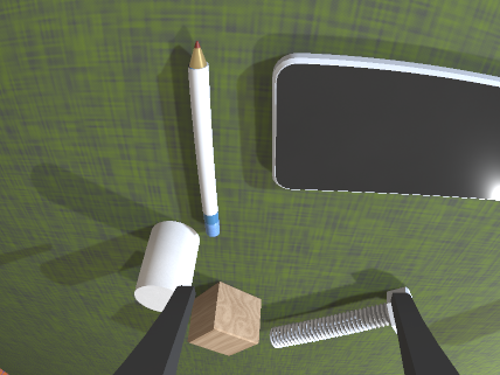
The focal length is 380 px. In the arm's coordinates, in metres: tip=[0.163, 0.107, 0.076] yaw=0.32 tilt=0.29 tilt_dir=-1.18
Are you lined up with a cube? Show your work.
Cube: pixel (224, 319)
Where the gripper would land: (294, 149)
Gap right in the picture ≈ -0.048 m
Gap up in the picture ≈ -0.139 m
Picture right, in the arm's axes = (cos(yaw), sin(yaw)) = (cos(0.32), sin(0.32)) = (0.949, 0.315)
Picture up, in the arm's axes = (-sin(yaw), cos(yaw)) = (-0.315, 0.949)
Move = gap right * picture right + gap up * picture up = -0.048 * (0.949, 0.315) + (-0.139) * (-0.315, 0.949) = (-0.002, -0.147) m
Target = tip + move = (0.163, 0.107) + (-0.002, -0.147) = (0.161, -0.040) m
Distance to move = sqrt((-0.002)^2 + (-0.147)^2) = 0.147 m
Lined up (within 0.02 m)? 0.147 >= 0.02, so no
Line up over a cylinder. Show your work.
Cylinder: pixel (166, 263)
Where the gripper would land: (294, 149)
Gap right in the picture ≈ -0.074 m
Gap up in the picture ≈ -0.064 m
Picture right, in the arm's axes = (cos(yaw), sin(yaw)) = (cos(0.32), sin(0.32)) = (0.949, 0.315)
Picture up, in the arm's axes = (-sin(yaw), cos(yaw)) = (-0.315, 0.949)
Move = gap right * picture right + gap up * picture up = -0.074 * (0.949, 0.315) + (-0.064) * (-0.315, 0.949) = (-0.050, -0.084) m
Target = tip + move = (0.163, 0.107) + (-0.050, -0.084) = (0.113, 0.023) m
Distance to move = sqrt((-0.050)^2 + (-0.084)^2) = 0.098 m
Already lined up (within 0.02 m)? 0.098 >= 0.02, so no
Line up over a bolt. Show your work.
Bolt: pixel (335, 324)
Where the gripper would land: (294, 149)
Gap right in the picture ≈ 0.037 m
Gap up in the picture ≈ -0.170 m
Picture right, in the arm's axes = (cos(yaw), sin(yaw)) = (cos(0.32), sin(0.32)) = (0.949, 0.315)
Picture up, in the arm's axes = (-sin(yaw), cos(yaw)) = (-0.315, 0.949)
Move = gap right * picture right + gap up * picture up = 0.037 * (0.949, 0.315) + (-0.170) * (-0.315, 0.949) = (0.089, -0.150) m
Target = tip + move = (0.163, 0.107) + (0.089, -0.150) = (0.252, -0.043) m
Distance to move = sqrt(0.089^2 + (-0.150)^2) = 0.174 m
Already lined up (within 0.02 m)? 0.174 >= 0.02, so no
